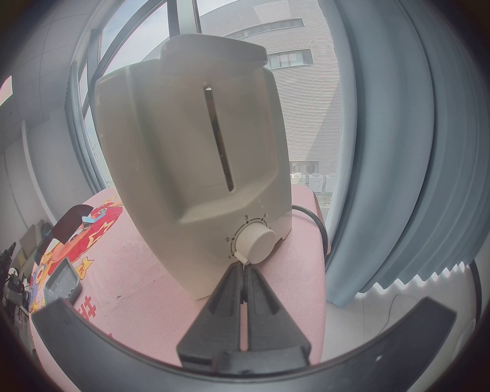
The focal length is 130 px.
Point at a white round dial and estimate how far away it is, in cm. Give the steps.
Pixel: (256, 241)
Opposite edges: (239, 260), (268, 228)
Apparent span = sqrt((268 - 239)^2 + (260 - 228)^2) = 43 px
Real span ≈ 2.9 cm
Depth = focal length * real span / apparent span = 130 * 2.9 / 43 = 8.8 cm
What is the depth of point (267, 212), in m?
0.099
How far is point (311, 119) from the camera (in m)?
0.430
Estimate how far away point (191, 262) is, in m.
0.073
